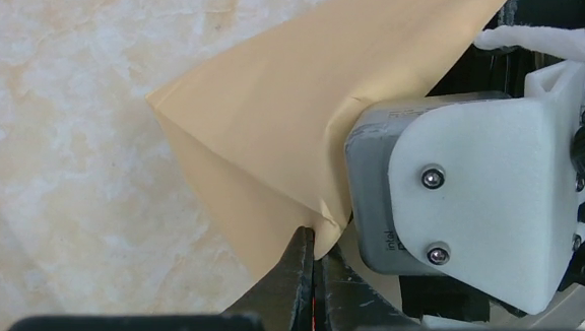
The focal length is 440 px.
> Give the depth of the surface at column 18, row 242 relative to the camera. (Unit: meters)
0.360
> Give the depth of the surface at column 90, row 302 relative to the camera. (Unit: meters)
0.349
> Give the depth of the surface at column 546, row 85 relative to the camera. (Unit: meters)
0.104
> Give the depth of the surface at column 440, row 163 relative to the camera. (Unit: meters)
0.095
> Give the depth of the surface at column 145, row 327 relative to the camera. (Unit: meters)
0.033
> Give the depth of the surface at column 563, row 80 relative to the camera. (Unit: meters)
0.098
